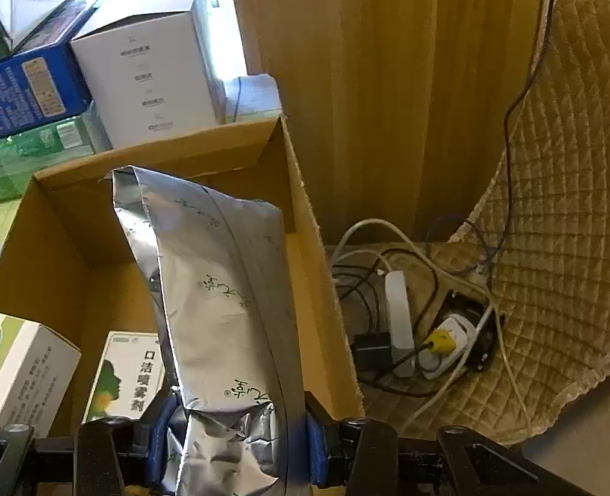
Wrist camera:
### At what distance from the camera does the power strip at x=401, y=322 appear (millimetres)? Just the number.
679

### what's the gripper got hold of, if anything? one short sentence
It's holding a silver foil pouch between its jaws.

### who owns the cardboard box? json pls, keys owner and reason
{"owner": null, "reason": "can't tell who owns the box from a photo"}

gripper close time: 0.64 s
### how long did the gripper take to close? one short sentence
The gripper took 0.64 s to close.

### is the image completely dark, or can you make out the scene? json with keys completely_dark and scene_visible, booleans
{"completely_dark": false, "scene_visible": true}

